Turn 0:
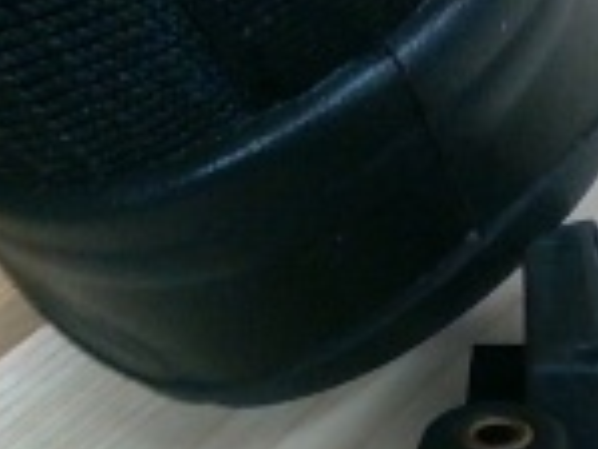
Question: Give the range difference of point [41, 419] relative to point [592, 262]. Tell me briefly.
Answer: By about 1.9 inches.

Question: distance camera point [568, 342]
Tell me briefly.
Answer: I'd estimate 3.0 inches.

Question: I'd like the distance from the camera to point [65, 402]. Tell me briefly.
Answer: It's roughly 5.4 inches from the lens.

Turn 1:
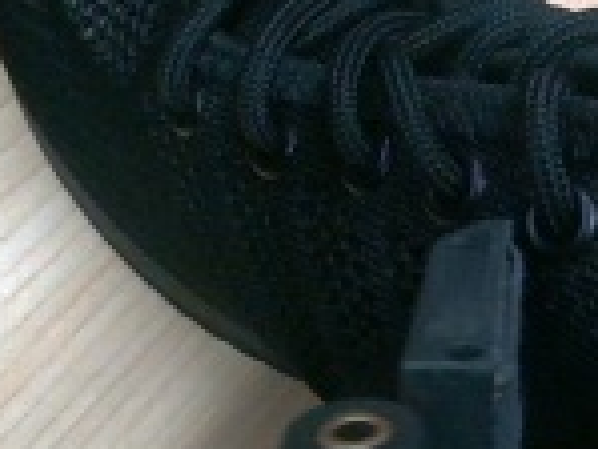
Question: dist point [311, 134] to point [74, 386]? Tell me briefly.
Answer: ~3.8 inches

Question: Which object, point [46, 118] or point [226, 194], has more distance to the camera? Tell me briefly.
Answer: I'd go with point [46, 118].

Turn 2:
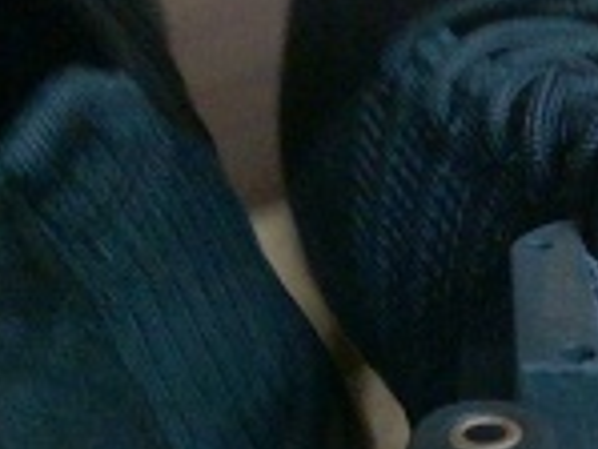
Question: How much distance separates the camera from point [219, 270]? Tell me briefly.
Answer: Roughly 5.4 inches from the viewpoint.

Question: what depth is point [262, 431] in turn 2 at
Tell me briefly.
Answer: Estimated at 5.9 inches.

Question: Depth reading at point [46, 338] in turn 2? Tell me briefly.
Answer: About 4.5 inches from the camera.

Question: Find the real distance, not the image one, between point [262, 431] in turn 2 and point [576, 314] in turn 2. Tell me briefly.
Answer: Around 3.1 inches.

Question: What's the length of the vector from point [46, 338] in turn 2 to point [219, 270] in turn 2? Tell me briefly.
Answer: It's about 1.1 inches.

